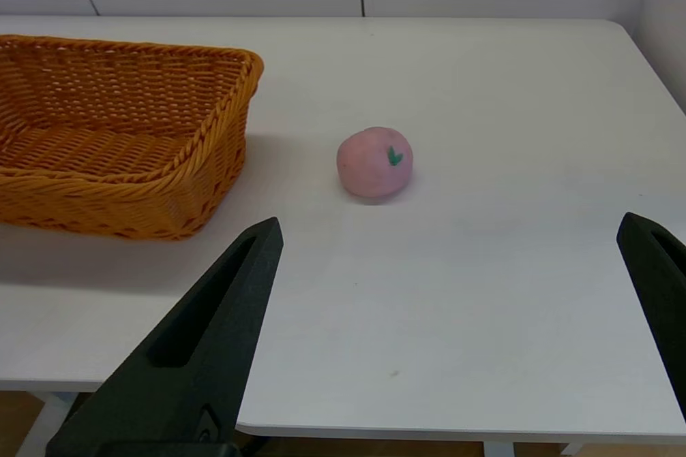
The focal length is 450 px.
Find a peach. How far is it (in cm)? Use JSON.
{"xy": [374, 162], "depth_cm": 33.7}
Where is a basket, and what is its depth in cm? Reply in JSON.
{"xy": [108, 137], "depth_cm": 41.2}
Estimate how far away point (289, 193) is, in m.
0.36
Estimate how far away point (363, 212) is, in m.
0.35
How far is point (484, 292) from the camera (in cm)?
30.4
